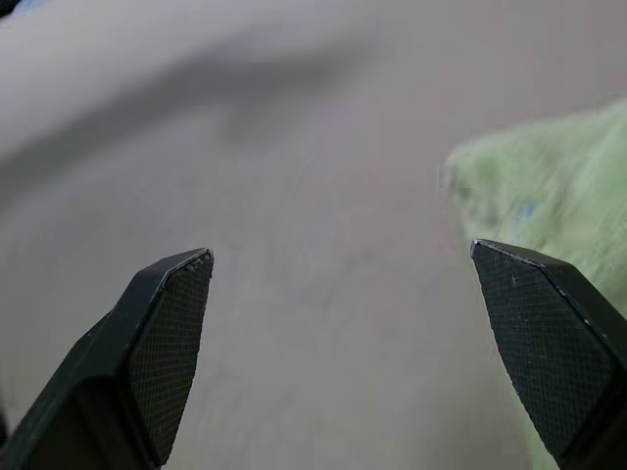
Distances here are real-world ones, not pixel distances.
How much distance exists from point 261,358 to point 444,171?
134mm

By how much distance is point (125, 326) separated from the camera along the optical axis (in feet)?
0.208

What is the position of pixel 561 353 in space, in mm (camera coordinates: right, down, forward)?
(45, 21, 68)

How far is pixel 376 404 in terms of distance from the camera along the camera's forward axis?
14.5 cm

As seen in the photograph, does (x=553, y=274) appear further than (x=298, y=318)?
No

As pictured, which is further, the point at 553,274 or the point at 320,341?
the point at 320,341

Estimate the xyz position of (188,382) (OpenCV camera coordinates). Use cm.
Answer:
(-2.6, 3.2, 8.3)

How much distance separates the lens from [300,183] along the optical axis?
231 millimetres

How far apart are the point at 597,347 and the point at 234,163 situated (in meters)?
0.232

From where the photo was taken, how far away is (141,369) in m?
0.062

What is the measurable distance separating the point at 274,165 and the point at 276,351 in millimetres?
121

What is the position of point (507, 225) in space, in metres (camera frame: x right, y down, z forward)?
(0.090, -0.004, 0.173)

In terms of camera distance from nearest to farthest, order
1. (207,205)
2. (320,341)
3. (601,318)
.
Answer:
(601,318) → (320,341) → (207,205)

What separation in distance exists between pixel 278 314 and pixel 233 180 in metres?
0.104

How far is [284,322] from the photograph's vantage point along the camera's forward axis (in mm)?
181

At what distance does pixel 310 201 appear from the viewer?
0.725 feet

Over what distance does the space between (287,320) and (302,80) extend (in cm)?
19.5

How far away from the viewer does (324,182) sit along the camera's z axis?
226mm

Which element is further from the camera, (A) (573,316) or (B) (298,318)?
(B) (298,318)

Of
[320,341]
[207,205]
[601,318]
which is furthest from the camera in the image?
[207,205]

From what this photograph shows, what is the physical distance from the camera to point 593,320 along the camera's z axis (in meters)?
0.063

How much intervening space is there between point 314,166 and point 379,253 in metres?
0.075

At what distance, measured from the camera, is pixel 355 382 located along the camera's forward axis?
0.510 feet
